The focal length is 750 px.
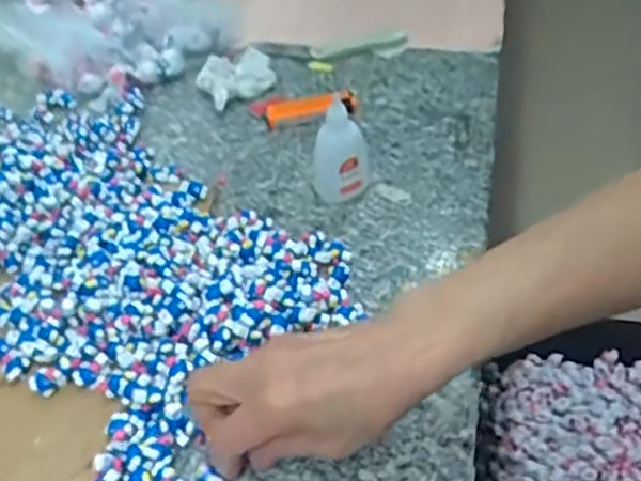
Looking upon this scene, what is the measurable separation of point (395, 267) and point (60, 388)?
0.789ft

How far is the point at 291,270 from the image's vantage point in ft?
1.71

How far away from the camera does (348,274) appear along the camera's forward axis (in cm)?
52.9

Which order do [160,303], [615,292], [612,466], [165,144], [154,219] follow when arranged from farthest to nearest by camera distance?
[612,466], [165,144], [154,219], [160,303], [615,292]

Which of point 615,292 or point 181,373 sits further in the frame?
point 181,373

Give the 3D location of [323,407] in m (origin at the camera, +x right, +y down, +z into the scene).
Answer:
(0.001, 0.084, 0.371)

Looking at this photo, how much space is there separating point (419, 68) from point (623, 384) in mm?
694

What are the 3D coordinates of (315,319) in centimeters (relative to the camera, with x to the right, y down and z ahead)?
(-0.3, 5.1, 48.4)

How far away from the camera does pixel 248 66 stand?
29.67 inches

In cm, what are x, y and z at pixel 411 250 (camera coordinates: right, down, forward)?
(6.7, 0.8, 54.7)

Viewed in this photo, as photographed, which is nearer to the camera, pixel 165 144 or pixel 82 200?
pixel 82 200

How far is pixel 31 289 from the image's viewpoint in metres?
0.53

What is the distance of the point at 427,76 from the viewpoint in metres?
0.73

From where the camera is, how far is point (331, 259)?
53.6 centimetres

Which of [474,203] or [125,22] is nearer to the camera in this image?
[474,203]

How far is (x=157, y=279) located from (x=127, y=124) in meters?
0.25

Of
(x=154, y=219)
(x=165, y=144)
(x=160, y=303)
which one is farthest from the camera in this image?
(x=165, y=144)

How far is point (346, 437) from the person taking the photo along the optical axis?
1.241 feet

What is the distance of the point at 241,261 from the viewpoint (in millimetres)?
528

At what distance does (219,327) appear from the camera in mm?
477

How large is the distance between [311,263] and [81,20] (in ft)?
1.35

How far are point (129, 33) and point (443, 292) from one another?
527 mm

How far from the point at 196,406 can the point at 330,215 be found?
0.757 feet
